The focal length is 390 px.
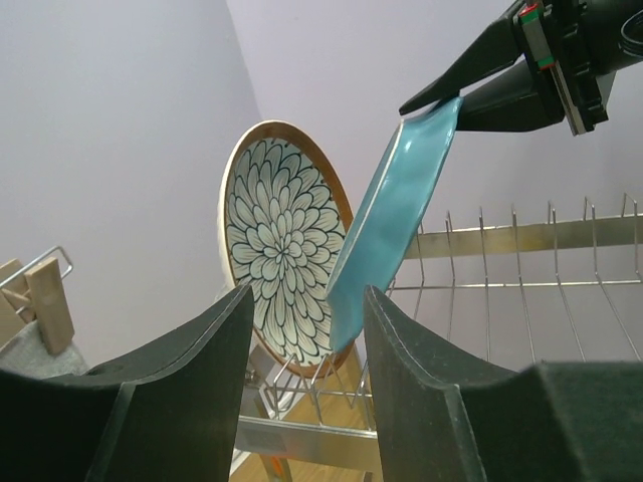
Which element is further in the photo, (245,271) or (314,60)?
(314,60)

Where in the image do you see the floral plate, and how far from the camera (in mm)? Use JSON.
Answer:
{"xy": [281, 251], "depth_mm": 329}

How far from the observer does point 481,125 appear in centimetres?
23.3

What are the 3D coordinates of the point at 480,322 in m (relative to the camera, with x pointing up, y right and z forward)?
(-0.123, 0.250, 0.624)

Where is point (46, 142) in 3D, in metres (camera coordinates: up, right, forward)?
(0.118, -0.315, 0.442)

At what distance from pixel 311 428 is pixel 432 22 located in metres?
0.46

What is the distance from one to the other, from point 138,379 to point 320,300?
12.23 inches

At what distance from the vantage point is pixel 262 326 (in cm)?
28.4

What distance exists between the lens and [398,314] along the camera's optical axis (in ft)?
0.36

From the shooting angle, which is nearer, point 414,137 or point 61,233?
point 414,137

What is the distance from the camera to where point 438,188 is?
561 millimetres

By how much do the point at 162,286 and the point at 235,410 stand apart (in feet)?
1.66

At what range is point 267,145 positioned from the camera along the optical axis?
30.8 cm

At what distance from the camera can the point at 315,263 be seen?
0.38 meters

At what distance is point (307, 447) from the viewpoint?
22.3cm

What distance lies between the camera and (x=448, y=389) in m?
0.05

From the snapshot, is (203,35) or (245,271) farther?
(203,35)

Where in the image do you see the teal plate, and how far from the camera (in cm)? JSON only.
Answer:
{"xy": [392, 221], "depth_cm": 21.9}

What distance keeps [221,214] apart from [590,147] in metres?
0.42
